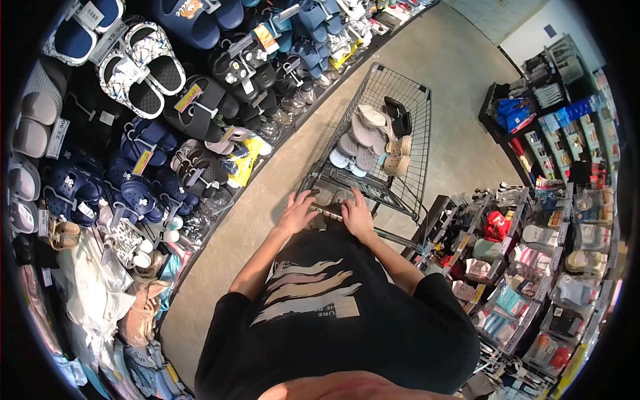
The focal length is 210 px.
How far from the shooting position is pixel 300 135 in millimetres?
1614

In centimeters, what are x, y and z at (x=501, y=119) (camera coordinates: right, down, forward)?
(185.9, -77.4, 138.4)

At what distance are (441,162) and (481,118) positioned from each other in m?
0.910

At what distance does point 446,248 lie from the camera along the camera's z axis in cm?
128.6

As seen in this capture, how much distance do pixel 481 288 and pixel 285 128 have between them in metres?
1.570

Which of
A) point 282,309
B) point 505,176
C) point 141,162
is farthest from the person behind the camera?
point 505,176

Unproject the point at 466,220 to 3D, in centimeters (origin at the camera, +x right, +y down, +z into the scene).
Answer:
(104.6, 19.0, 120.2)

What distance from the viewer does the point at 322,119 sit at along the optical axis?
5.319 feet

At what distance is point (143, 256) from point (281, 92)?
3.885 ft

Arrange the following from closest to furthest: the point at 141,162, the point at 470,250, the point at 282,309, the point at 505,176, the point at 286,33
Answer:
the point at 282,309 → the point at 141,162 → the point at 286,33 → the point at 470,250 → the point at 505,176

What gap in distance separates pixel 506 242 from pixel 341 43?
58.69 inches

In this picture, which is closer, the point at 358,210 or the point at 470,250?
the point at 358,210

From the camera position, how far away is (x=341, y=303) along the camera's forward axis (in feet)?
0.914

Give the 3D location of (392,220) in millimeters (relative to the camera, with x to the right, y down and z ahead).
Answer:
(585, 215, 1618)

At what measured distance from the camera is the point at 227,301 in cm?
37.2

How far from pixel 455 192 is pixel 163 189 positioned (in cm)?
235.4

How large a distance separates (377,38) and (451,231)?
2.009m

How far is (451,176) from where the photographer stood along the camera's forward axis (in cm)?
168.0

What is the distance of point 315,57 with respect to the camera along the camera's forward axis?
1016mm

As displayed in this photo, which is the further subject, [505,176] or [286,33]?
[505,176]

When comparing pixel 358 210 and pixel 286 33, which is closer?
pixel 358 210

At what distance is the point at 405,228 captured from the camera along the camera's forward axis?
1.613 m

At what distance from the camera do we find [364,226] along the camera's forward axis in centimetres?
61.5
